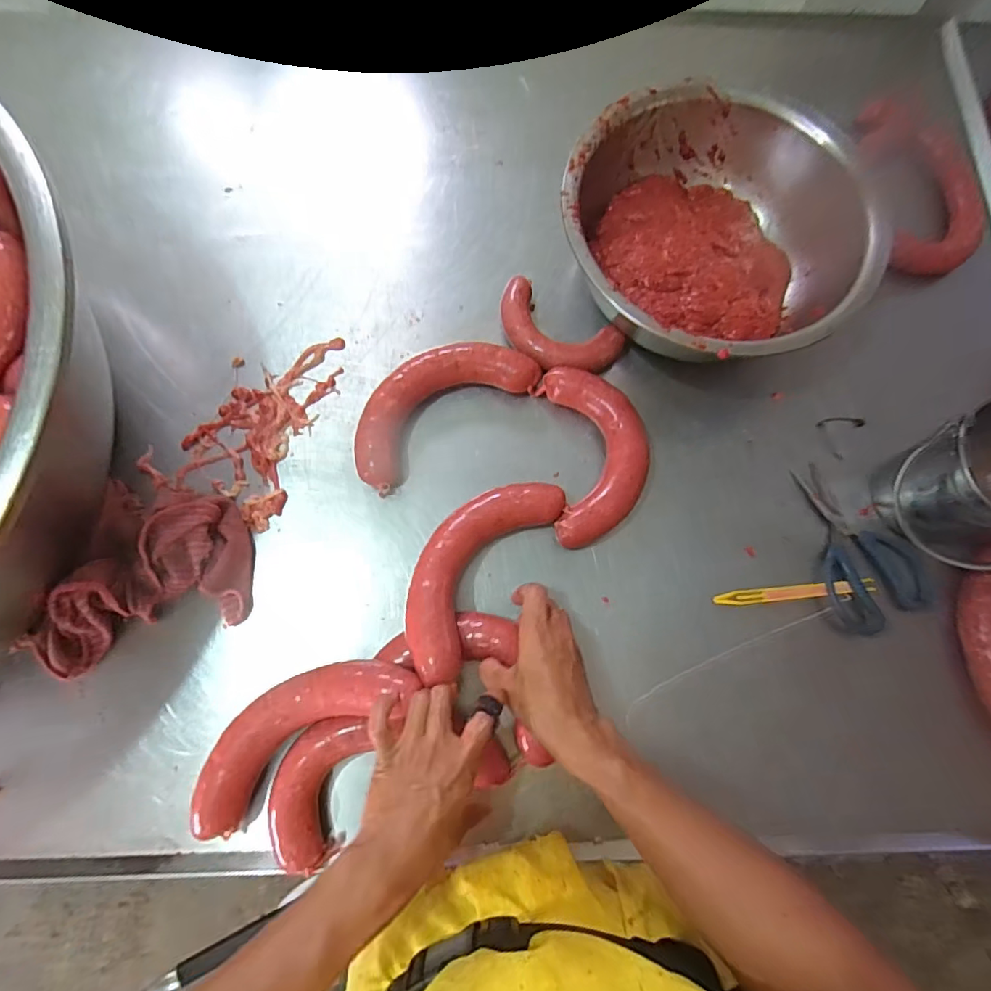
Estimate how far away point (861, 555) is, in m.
0.570
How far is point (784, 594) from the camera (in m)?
0.559
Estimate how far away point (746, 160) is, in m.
0.529
